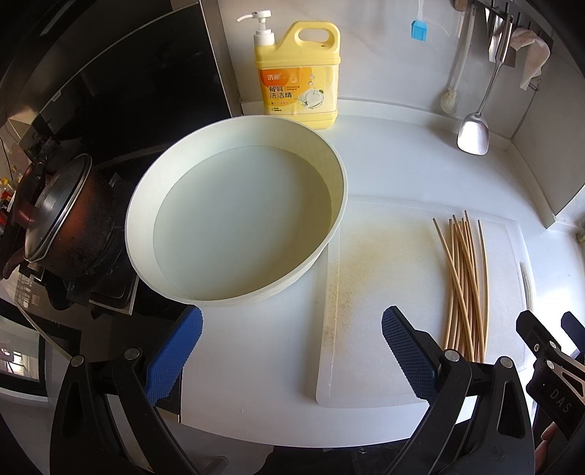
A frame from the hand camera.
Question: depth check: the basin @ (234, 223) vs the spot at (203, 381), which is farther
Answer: basin @ (234, 223)

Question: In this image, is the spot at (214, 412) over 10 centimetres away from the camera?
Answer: yes

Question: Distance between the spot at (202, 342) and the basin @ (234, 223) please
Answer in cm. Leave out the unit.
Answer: 15.8

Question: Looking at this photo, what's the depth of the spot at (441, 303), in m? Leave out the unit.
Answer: 0.227

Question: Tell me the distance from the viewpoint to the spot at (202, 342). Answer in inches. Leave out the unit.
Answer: 9.4

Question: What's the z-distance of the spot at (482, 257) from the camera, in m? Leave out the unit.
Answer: 0.246

